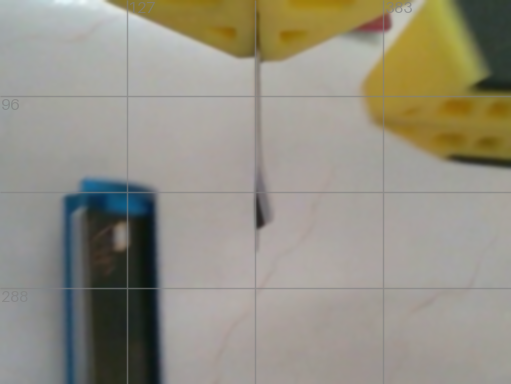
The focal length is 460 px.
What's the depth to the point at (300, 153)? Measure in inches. The point at (300, 153) has a depth from the camera of 11.6 inches.
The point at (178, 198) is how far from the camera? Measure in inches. The distance between the lens and the point at (178, 198) is 9.9 inches.
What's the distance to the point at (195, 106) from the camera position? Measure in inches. Along the camera's viewing axis, the point at (195, 106) is 10.4 inches out.
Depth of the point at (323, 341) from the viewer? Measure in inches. The scene depth at the point at (323, 341) is 11.1 inches.
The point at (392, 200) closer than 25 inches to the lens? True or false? True
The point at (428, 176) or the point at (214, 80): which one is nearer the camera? The point at (428, 176) and the point at (214, 80) differ in depth, and the closer of them is the point at (214, 80).
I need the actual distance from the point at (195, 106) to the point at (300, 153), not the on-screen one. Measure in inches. The estimated distance from the point at (300, 153) to the point at (195, 106) is 2.9 inches.
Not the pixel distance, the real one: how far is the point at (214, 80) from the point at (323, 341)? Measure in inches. Measured in 3D, the distance from the point at (214, 80) to the point at (323, 341) is 6.8 inches.
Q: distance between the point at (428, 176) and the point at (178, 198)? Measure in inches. distance from the point at (428, 176) to the point at (178, 198) is roughly 8.0 inches
